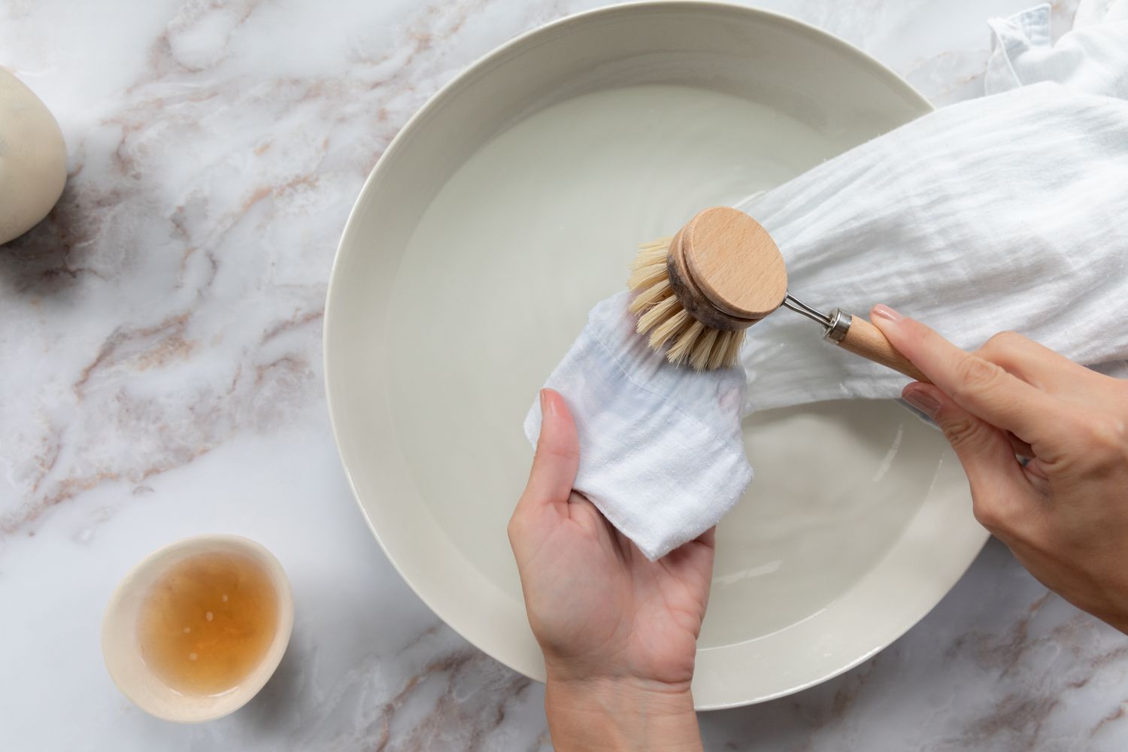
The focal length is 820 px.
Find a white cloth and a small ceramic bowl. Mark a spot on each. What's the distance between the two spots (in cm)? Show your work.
White cloth: pixel (651, 433), depth ≈ 36.3 cm
Small ceramic bowl: pixel (131, 648), depth ≈ 42.0 cm
Difference across the image ≈ 28.3 cm
Depth difference = 42.0 - 36.3 = 5.7 cm
Total distance = √(difference across the image² + depth difference²) = √(28.3² + 5.7²) = 28.9 cm
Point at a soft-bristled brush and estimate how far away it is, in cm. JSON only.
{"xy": [731, 295], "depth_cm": 32.3}
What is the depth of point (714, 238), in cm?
32.7
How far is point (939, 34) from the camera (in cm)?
45.4
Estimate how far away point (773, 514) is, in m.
0.419
